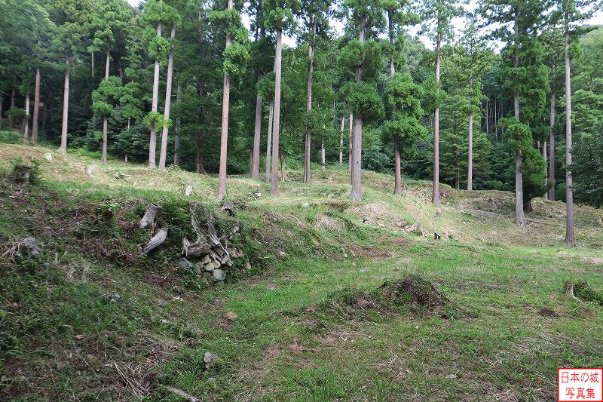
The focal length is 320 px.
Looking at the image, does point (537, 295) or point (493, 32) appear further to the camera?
point (493, 32)

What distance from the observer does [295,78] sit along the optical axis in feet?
70.9

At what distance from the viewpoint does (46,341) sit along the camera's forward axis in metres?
2.91

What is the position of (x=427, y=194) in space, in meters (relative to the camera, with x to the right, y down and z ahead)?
(10.19, -0.55, 25.72)

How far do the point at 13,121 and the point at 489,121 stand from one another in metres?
57.8

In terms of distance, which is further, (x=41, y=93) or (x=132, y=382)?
(x=41, y=93)

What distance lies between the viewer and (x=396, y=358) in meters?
3.61

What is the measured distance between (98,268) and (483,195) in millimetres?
26498

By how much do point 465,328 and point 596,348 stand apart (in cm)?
144

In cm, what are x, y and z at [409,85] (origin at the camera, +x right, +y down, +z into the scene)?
(629, -671, 1853)

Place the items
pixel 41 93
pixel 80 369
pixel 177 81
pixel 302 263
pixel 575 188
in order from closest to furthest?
pixel 80 369
pixel 302 263
pixel 575 188
pixel 177 81
pixel 41 93

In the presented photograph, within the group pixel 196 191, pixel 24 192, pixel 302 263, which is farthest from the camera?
pixel 196 191

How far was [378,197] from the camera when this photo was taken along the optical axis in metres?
17.6

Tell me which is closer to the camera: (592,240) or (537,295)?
(537,295)

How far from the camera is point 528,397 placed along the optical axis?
2.89 meters

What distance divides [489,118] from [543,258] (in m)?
40.7

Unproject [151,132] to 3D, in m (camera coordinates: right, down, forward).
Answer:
(-10.12, -4.64, 21.55)

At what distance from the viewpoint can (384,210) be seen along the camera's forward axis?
15.8 meters

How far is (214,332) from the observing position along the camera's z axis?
4.16 meters

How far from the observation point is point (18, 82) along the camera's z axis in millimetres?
31828

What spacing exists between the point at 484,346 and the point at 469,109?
2639 centimetres

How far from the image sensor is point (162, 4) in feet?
68.4

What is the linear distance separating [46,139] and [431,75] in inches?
1410
